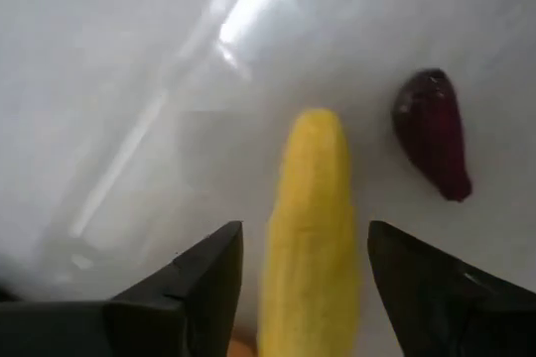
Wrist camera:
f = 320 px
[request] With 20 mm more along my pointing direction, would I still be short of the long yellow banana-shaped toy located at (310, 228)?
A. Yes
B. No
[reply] B
